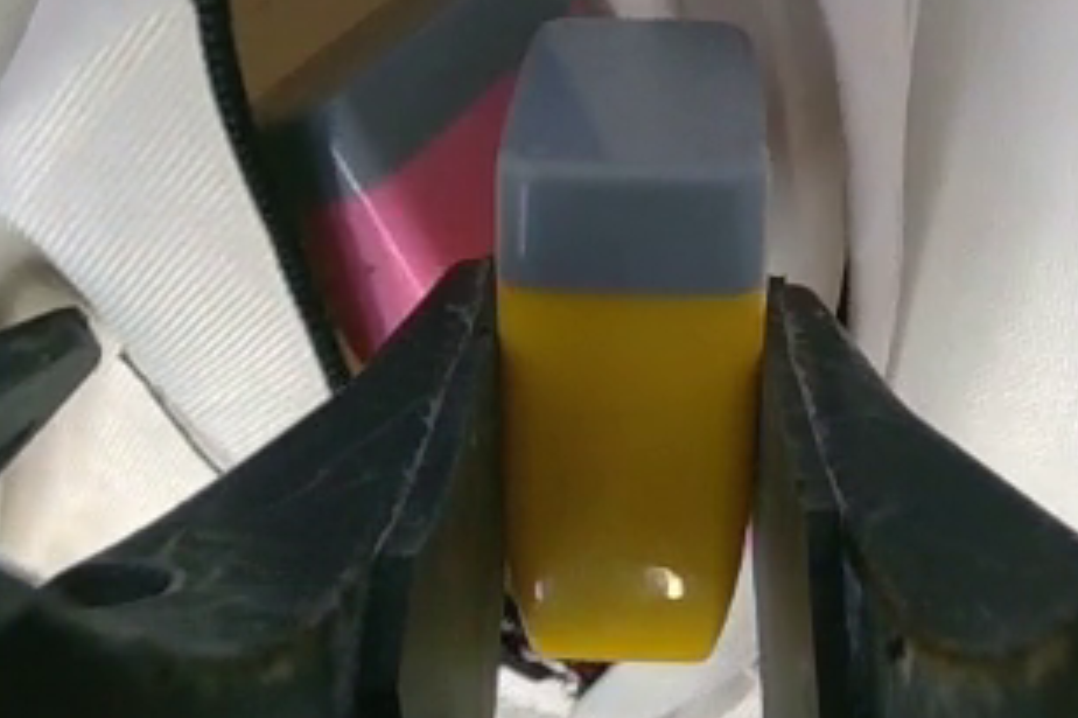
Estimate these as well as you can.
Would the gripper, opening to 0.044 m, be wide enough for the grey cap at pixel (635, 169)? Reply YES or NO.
YES.
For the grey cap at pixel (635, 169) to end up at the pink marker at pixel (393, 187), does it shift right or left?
Left.
